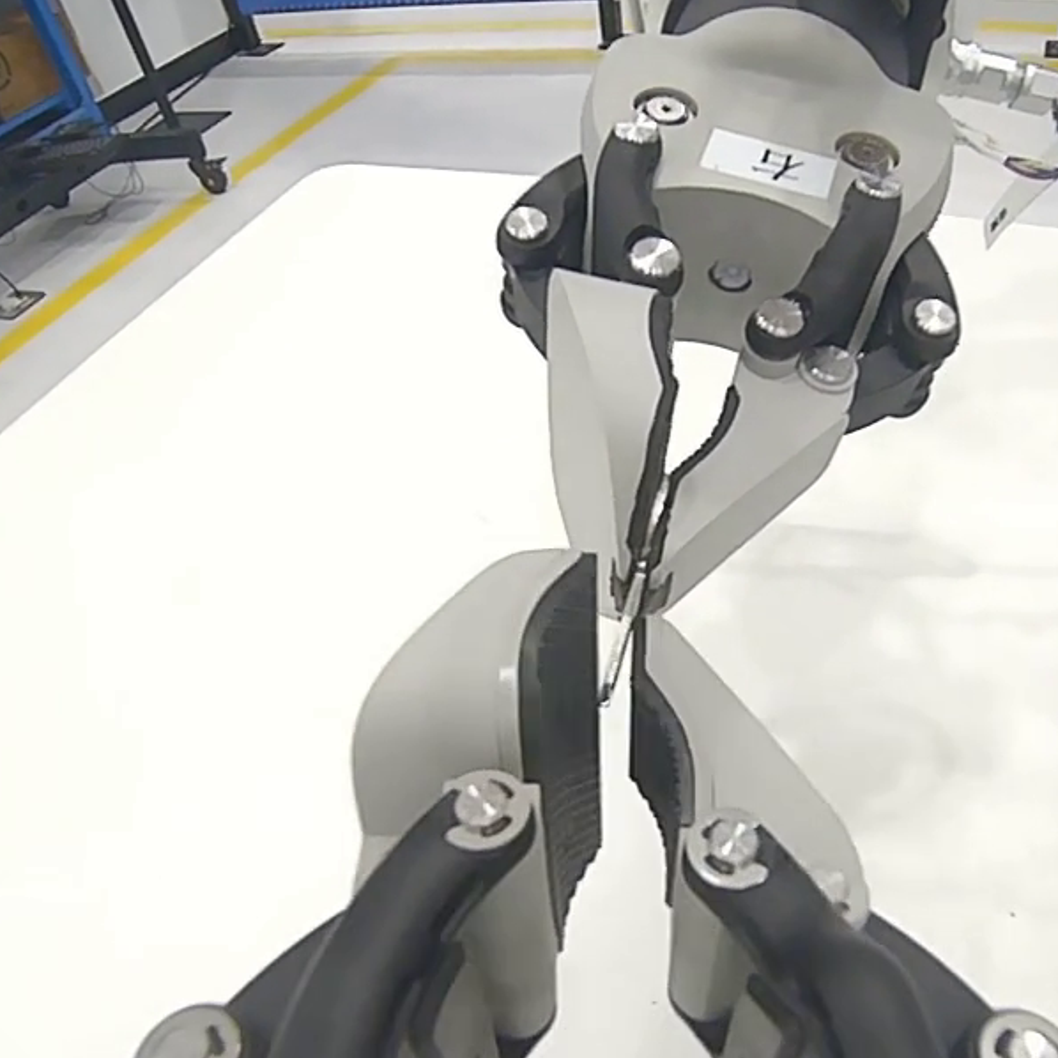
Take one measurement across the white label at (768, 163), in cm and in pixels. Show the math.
Actual size ≈ 2.4 cm
Edges: (706, 148), (831, 179)
Apparent size = √((831 - 706)² + (179 - 148)²) = 129 px
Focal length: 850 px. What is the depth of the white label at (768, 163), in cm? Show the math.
Depth = focal length · actual size / apparent size = 850 · 2.4 / 129 = 15.8 cm
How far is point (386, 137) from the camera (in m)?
2.596
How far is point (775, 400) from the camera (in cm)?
14.7
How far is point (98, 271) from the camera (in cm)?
216.4
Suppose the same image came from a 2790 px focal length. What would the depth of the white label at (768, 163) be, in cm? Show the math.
Depth = focal length · actual size / apparent size = 2790 · 2.4 / 129 = 51.9 cm
